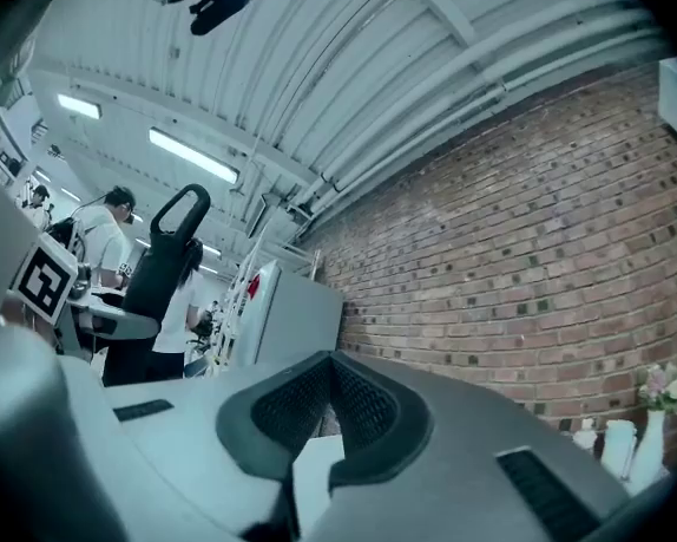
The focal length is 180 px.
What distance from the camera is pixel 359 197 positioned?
1.814 meters

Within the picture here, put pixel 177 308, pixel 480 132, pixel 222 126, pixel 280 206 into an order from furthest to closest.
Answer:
pixel 280 206 → pixel 222 126 → pixel 480 132 → pixel 177 308

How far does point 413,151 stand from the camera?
4.014ft

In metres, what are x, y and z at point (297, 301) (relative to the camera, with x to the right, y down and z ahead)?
(-0.243, 0.185, 1.048)

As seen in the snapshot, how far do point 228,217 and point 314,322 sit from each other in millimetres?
3341

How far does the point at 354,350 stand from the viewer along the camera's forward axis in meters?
1.104

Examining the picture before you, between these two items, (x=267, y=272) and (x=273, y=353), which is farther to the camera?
(x=267, y=272)

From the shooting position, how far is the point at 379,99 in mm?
1141

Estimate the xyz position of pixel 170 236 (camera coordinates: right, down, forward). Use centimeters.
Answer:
(-23.7, -4.6, 19.2)

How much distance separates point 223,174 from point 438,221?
2185 mm

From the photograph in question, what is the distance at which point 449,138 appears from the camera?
1.026 m

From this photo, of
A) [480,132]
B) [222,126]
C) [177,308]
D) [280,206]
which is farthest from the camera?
[280,206]

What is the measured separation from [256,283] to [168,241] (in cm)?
98.8

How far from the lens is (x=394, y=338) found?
91.4 centimetres

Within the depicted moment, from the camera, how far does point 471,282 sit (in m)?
0.696

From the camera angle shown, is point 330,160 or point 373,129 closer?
point 373,129

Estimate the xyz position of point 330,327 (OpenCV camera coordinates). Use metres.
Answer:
(-0.050, 0.375, 1.156)

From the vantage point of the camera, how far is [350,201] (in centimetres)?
193.2

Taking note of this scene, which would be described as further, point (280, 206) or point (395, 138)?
point (280, 206)

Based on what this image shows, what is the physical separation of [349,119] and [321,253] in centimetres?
141.8

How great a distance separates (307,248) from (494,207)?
85.14 inches

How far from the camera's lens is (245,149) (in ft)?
5.088

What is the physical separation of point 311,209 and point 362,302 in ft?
4.547
